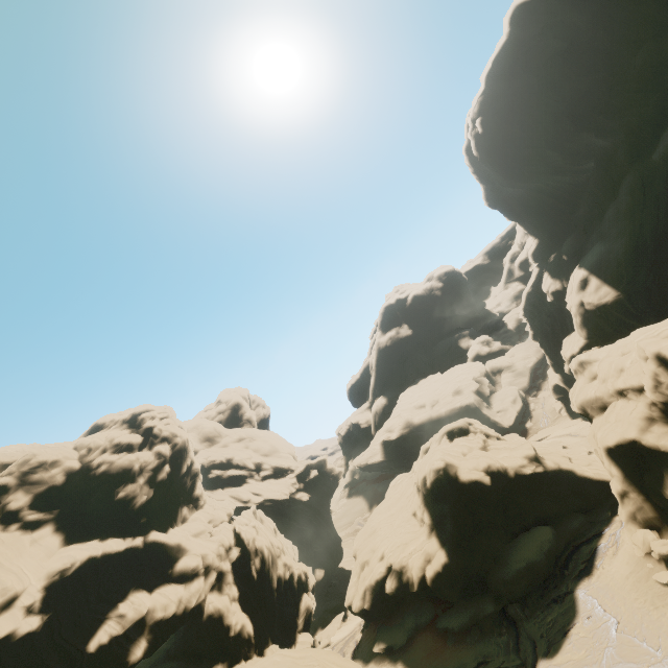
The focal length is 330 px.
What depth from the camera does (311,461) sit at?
66438mm

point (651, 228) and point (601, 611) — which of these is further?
point (651, 228)

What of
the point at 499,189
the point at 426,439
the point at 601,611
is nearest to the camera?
the point at 601,611

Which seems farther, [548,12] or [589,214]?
[589,214]

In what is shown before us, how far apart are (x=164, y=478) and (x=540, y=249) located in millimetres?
59487

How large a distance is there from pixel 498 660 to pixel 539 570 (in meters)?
7.07

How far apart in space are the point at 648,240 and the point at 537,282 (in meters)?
20.0

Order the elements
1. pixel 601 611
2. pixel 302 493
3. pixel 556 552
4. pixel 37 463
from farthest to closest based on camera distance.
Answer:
pixel 302 493
pixel 37 463
pixel 556 552
pixel 601 611

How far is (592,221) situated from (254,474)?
67325 millimetres

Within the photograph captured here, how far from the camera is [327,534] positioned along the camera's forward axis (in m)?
59.5

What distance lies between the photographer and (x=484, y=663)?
78.0ft

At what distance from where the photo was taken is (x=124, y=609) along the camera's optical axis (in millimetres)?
29812

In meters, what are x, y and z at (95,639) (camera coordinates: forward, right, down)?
(27.53, -19.66, 25.17)

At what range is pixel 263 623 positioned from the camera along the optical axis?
113 feet

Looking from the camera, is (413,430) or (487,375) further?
(487,375)

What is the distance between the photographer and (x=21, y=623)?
2627cm

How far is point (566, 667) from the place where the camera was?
1994 cm

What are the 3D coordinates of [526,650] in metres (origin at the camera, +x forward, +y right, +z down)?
(22.44, 12.94, 21.28)

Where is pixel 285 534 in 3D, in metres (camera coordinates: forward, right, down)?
(55.56, -8.07, 33.42)

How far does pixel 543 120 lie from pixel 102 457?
2565 inches

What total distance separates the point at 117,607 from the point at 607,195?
6603cm

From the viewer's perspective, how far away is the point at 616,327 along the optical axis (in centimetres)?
3653

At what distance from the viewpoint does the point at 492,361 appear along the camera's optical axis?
259ft
